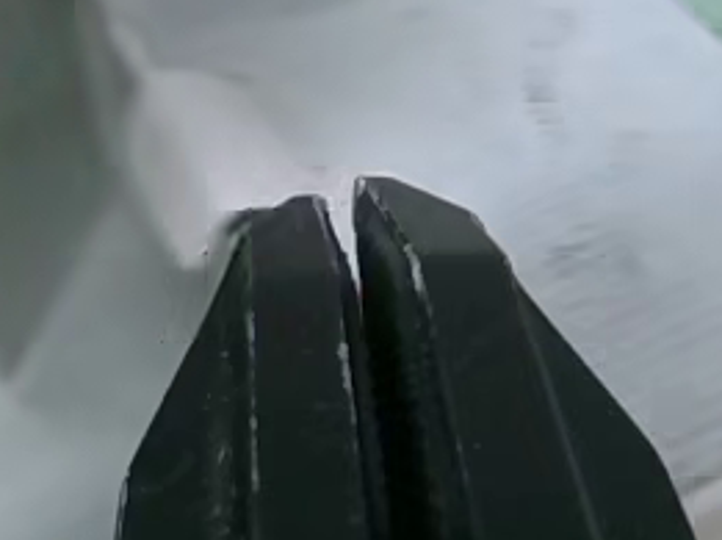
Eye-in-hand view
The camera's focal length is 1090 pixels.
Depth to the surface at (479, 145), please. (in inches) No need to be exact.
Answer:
5
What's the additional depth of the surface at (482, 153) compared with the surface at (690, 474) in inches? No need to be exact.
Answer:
1
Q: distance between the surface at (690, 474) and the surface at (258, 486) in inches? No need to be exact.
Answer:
2
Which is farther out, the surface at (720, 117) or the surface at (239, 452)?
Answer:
surface at (720, 117)
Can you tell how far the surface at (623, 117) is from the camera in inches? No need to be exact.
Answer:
5
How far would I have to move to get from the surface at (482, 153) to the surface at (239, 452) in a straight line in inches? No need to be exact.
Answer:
3
